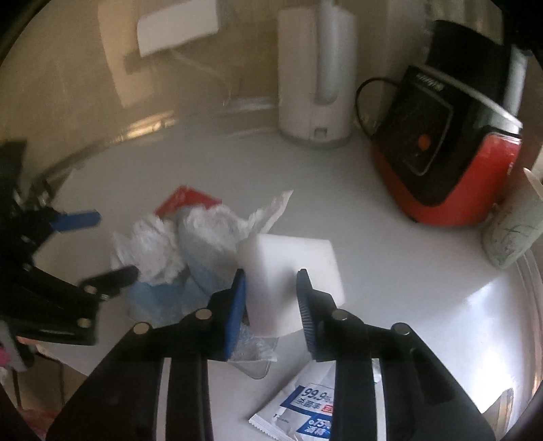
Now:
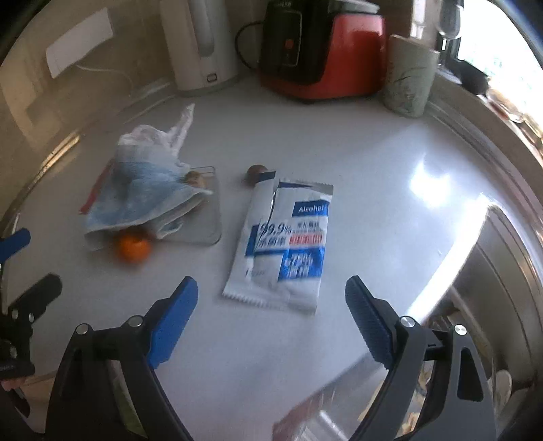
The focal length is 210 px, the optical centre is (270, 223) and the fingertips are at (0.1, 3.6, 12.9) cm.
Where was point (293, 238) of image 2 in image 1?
[327, 406]
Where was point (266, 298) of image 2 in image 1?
[280, 435]
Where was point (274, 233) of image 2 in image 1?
[314, 398]
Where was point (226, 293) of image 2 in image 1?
[251, 422]
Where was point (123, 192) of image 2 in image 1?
[179, 285]
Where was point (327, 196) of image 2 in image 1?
[377, 377]
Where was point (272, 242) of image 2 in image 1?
[308, 404]
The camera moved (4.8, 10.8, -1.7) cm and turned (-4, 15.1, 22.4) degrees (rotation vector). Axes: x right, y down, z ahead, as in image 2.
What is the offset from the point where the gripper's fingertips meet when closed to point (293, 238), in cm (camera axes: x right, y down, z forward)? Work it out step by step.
In image 1: (327, 406)
Lens distortion: too large to triangulate
Depth by eye ≈ 15.7 cm
Right of the camera = (x - centre x) × depth / focal length = (293 - 270) × 15.7 / 210 = 1.7 cm
Down from the camera = (y - centre y) × depth / focal length = (238 - 223) × 15.7 / 210 = 1.1 cm
Offset = (right, down, depth) - fingertips = (1.7, 1.1, 15.7) - (0.1, 3.6, 12.9) = (1.6, -2.5, 2.8) cm
Is that point where the fingertips would close? no
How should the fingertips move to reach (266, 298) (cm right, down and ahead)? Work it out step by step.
In image 1: (280, 435)
Lens distortion: too large to triangulate
Depth by eye ≈ 14.3 cm
Right of the camera ≈ -0.3 cm
Down from the camera ≈ 5.3 cm
Offset = (right, down, depth) - fingertips = (-0.3, 5.3, 14.3) - (0.1, 3.6, 12.9) = (-0.4, 1.7, 1.4) cm
Is that point where the fingertips would close? no
